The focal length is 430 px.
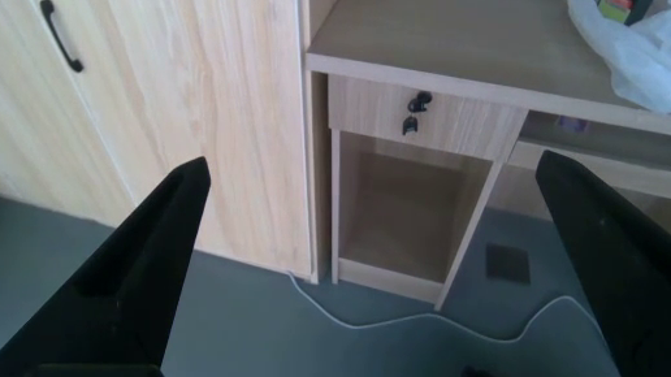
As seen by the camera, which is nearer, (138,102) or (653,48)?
(653,48)

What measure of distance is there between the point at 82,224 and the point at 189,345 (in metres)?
0.447

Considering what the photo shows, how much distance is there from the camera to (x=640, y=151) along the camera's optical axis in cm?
59.0

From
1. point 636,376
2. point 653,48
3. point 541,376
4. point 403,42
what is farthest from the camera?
point 541,376

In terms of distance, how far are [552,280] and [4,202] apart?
1.429 metres

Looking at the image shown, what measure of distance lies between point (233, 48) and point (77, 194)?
24.98 inches

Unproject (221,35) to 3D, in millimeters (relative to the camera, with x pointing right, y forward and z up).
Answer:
(-155, 582, 207)

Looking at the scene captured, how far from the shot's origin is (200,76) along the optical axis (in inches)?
25.19

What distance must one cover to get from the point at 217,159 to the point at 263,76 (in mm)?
216

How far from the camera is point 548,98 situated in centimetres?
52.9

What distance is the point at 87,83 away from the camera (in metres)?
0.710

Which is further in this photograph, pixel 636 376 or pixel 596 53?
pixel 596 53

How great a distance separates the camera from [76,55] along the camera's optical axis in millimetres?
670

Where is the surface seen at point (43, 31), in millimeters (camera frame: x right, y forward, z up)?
(-449, 655, 241)

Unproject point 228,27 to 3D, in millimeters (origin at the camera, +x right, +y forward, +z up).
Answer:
(-143, 570, 213)

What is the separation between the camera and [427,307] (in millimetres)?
1014

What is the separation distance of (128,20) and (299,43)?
9.91 inches

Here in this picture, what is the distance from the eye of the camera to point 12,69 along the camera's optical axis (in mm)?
732

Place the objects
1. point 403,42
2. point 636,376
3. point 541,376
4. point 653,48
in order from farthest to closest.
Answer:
point 541,376, point 403,42, point 653,48, point 636,376

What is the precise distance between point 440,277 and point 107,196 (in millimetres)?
760

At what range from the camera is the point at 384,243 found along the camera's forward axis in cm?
99.6

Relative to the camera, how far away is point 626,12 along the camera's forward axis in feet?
1.961
